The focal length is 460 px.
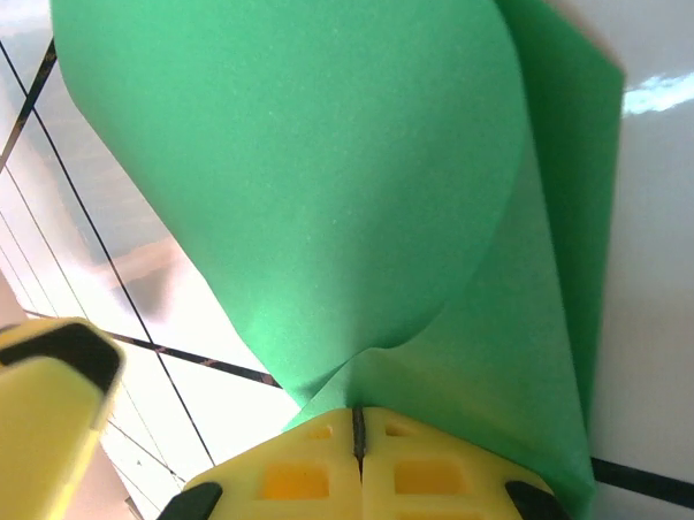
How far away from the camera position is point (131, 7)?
8.6 centimetres

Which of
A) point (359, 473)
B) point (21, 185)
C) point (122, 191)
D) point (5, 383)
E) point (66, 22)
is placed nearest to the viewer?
point (359, 473)

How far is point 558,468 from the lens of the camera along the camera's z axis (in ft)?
0.203

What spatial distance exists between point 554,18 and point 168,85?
0.073 m

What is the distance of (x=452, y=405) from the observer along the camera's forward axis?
7.1 cm

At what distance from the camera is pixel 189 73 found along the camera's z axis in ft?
0.271

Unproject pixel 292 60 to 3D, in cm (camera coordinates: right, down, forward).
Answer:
(-0.8, -2.8, 6.4)

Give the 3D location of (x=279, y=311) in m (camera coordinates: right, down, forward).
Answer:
(-0.014, 0.011, 0.097)

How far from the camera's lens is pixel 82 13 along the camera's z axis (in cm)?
10.0

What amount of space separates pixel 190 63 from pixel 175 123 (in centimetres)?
1.6

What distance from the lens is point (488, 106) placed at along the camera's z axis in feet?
0.158

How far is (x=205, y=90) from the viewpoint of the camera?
0.081 m

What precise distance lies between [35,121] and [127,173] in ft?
0.237

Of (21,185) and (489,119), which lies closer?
(489,119)

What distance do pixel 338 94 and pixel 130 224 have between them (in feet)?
0.347

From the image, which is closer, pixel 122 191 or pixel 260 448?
pixel 260 448

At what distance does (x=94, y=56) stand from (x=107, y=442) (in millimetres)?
475

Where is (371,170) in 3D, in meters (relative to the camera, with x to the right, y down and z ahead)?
(0.003, -0.012, 0.063)

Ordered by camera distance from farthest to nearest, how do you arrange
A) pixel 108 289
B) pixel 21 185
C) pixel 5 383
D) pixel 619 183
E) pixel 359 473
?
pixel 21 185 → pixel 108 289 → pixel 5 383 → pixel 359 473 → pixel 619 183

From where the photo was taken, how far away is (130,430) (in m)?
0.326

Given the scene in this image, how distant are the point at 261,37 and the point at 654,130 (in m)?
0.052

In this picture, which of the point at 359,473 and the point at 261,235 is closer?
the point at 359,473

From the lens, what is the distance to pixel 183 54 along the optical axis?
0.266 ft
